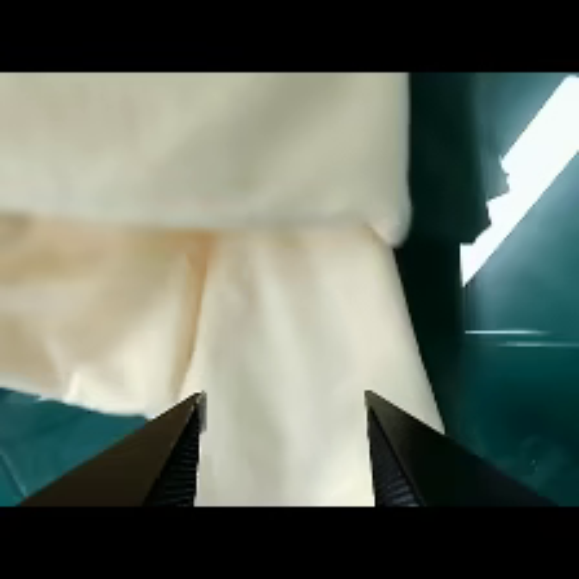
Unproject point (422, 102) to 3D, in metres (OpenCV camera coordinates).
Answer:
(0.055, -0.070, 0.189)

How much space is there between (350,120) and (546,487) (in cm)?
12.9

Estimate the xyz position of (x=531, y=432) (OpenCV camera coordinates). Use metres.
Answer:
(0.085, 0.034, 0.181)

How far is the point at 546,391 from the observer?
177 millimetres

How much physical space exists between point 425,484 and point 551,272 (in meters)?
0.09

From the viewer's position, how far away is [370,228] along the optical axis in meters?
0.20

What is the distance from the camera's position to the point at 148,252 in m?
0.24

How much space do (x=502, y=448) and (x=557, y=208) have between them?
0.245ft

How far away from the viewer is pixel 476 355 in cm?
18.8

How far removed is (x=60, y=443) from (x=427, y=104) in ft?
0.83

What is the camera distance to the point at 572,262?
0.556 ft

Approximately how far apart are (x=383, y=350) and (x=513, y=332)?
0.04 m

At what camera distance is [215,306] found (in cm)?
22.9

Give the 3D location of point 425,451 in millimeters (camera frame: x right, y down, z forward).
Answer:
(36, 27, 124)

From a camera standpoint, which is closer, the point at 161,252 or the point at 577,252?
the point at 577,252

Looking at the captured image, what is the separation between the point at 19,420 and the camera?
0.35 meters

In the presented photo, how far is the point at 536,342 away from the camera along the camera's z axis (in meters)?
0.18

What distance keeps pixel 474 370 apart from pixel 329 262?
2.39 inches

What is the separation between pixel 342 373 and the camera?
0.696 ft
